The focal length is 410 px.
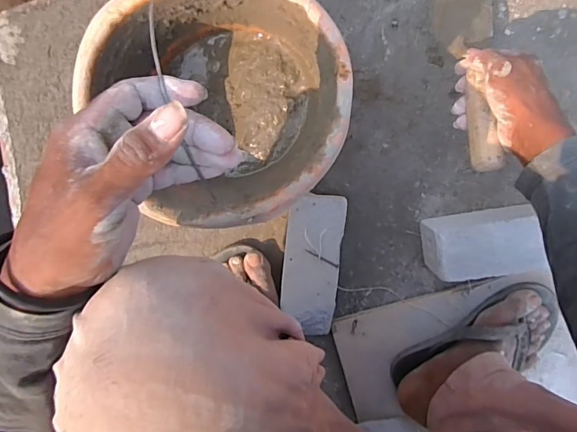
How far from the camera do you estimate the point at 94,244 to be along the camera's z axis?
198 mm

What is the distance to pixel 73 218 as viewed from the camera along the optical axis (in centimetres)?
19.1

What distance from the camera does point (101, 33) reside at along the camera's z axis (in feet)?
1.174

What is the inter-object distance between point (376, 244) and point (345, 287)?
0.078m

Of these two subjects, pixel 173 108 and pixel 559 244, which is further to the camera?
pixel 559 244

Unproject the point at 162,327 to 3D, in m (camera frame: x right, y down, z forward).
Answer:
(-0.061, 0.053, 0.205)

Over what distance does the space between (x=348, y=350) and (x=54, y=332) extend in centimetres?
47.1

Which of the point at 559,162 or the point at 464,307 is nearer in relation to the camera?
the point at 559,162

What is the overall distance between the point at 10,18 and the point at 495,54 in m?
0.588

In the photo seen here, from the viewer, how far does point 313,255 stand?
1.825 ft

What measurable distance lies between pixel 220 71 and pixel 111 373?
39.2cm

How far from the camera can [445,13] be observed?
1.516 feet

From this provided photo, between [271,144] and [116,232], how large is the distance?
0.288 meters

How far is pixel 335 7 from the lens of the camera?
1.683ft

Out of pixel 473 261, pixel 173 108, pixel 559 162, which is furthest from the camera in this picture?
pixel 473 261

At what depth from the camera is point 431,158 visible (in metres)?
0.568

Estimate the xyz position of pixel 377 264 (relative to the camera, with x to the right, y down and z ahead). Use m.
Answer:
(0.128, 0.067, 0.611)

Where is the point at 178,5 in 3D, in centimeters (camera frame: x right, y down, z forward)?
(-10.6, -20.4, 38.0)

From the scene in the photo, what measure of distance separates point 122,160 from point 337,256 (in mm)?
407

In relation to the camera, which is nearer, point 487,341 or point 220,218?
point 220,218

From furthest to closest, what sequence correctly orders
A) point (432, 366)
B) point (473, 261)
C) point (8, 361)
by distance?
point (432, 366) > point (473, 261) > point (8, 361)

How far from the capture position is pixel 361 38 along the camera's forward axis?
525 millimetres

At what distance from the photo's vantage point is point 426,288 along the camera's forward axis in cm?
61.8
